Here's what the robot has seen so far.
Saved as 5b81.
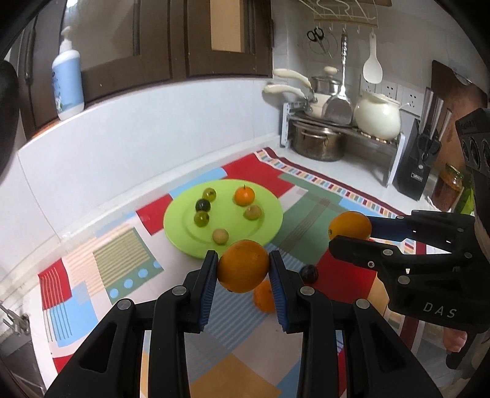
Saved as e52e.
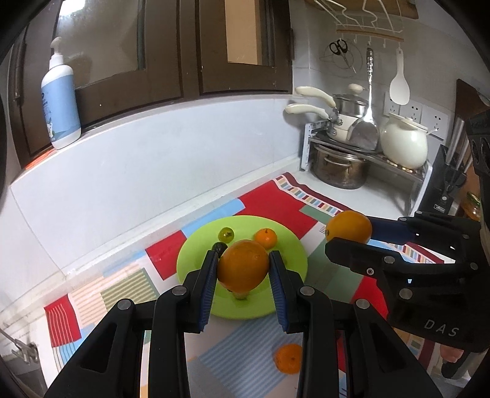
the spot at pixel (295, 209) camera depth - 45 centimetres
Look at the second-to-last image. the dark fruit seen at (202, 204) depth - 35 centimetres
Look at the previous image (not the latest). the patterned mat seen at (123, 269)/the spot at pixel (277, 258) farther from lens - the patterned mat seen at (123, 269)
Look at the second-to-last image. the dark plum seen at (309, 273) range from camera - 24 centimetres
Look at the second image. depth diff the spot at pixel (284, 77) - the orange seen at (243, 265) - 39 centimetres
